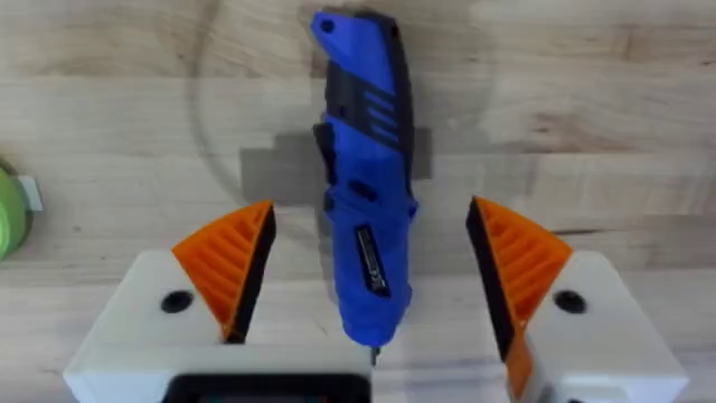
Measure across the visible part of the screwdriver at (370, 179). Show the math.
Real size ≈ 4.7 cm
Opposite edges: (327, 181), (411, 178)
Size in the image = √((411 - 327)² + (181 - 178)²) = 84 px
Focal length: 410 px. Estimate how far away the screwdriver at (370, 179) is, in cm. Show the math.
Distance = focal length × real size / size in the image = 410 × 4.7 / 84 = 22.9 cm
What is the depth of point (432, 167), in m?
0.262
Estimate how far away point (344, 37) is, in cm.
19.6
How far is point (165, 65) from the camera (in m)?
0.227
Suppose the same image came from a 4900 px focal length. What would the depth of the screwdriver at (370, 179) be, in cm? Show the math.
Distance = focal length × real size / size in the image = 4900 × 4.7 / 84 = 274.2 cm
